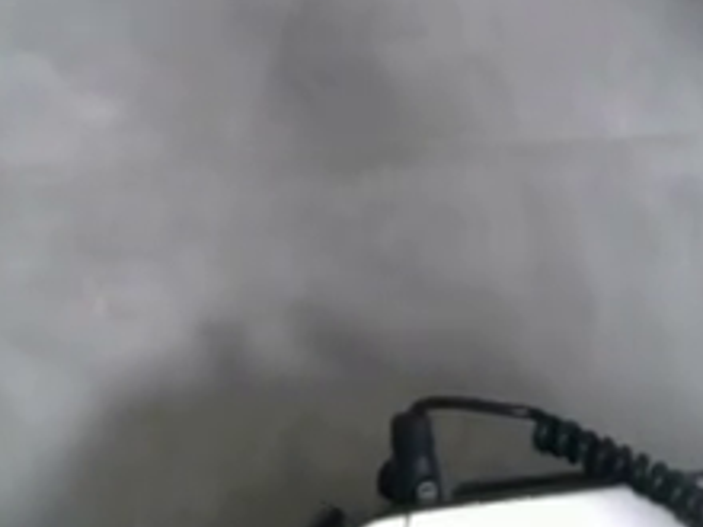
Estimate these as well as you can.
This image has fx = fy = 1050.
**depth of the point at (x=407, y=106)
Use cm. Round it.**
85 cm, roughly.

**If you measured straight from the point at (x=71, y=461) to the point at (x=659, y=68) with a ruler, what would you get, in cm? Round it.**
58 cm or so.

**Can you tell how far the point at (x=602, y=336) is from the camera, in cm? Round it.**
About 84 cm from the camera.

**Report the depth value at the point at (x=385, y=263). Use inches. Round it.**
The depth is 32 in.

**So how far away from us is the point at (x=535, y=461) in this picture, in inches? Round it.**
Somewhere near 23 in.

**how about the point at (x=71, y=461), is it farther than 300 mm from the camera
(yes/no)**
Yes.

